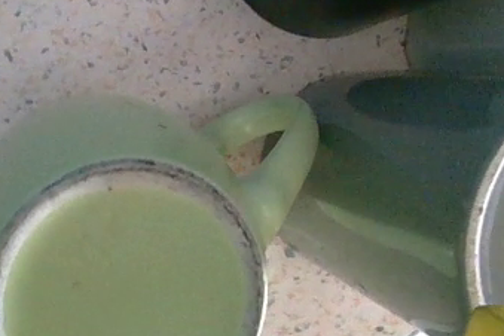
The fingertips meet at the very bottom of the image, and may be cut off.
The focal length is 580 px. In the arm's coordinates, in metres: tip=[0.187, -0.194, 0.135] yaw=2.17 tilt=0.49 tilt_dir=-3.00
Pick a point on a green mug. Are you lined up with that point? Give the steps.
Green mug: at (112, 280)
Going straight down, the gripper lands at: (155, 288)
Error right in the image ≈ -0.008 m
Error up in the image ≈ 0.002 m
Image right, in the arm's axes = (cos(yaw), sin(yaw)) = (cos(2.17), sin(2.17)) = (-0.564, 0.826)
Image up, in the arm's axes = (-sin(yaw), cos(yaw)) = (-0.826, -0.564)
Move = error right * image right + error up * image up = -0.008 * (-0.564, 0.826) + 0.002 * (-0.826, -0.564) = (0.003, -0.008) m
Goal = tip + move = (0.187, -0.194) + (0.003, -0.008) = (0.190, -0.202) m
Distance to move = sqrt(0.003^2 + (-0.008)^2) = 0.009 m
Lined up (within 0.02 m)? 0.009 < 0.02, so yes
